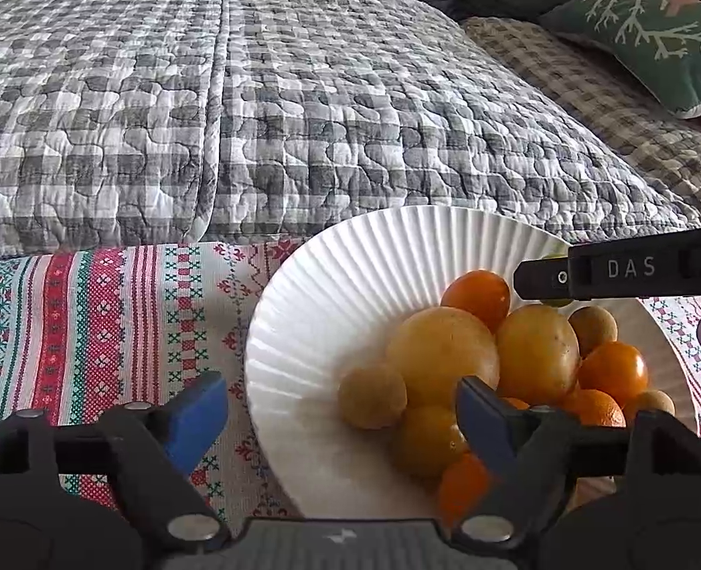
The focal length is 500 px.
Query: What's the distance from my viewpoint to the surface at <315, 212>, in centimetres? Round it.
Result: 29 cm
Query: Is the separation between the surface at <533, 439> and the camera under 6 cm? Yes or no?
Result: No
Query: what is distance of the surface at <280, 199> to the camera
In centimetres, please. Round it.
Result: 28 cm
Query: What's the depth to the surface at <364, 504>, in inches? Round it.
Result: 6 in
